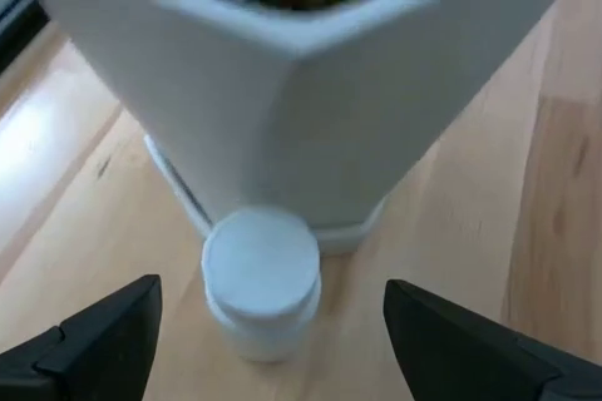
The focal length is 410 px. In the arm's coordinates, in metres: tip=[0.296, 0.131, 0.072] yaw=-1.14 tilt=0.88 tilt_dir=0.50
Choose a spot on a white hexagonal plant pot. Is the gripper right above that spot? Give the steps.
White hexagonal plant pot: at (302, 113)
Going straight down, the gripper lands at: (280, 308)
Offset right in the image: about 0.007 m
Offset up in the image: about 0.028 m
Image right, in the arm's axes = (cos(yaw), sin(yaw)) = (cos(-1.14), sin(-1.14)) = (0.418, -0.909)
Image up, in the arm's axes = (-sin(yaw), cos(yaw)) = (0.909, 0.418)
Move = offset right * image right + offset up * image up = 0.007 * (0.418, -0.909) + 0.028 * (0.909, 0.418) = (0.028, 0.005) m
New position = tip + move = (0.296, 0.131) + (0.028, 0.005) = (0.324, 0.136) m
Distance to move = sqrt(0.028^2 + 0.005^2) = 0.028 m
Lined up (within 0.02 m)? 0.028 >= 0.02, so no
